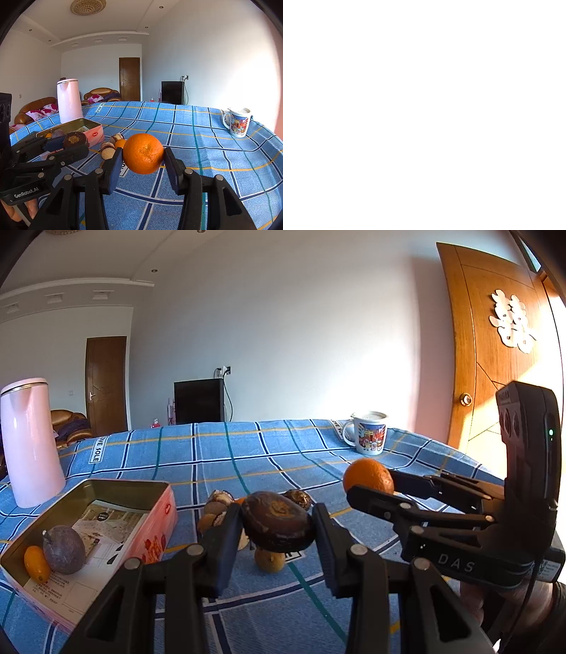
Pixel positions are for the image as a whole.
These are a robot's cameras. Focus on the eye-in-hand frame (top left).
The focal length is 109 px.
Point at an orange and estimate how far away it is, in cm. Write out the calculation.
Position in the image: (143, 153)
Endpoints: (122, 151), (163, 156)
Size in pixels = √((163 - 122)² + (156 - 151)²) = 41 px
True size ≈ 4.2 cm
Depth = focal length × true size / size in pixels = 109 × 4.2 / 41 = 11.2 cm
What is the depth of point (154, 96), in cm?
327.2
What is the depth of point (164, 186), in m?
0.15
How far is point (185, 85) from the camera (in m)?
1.68
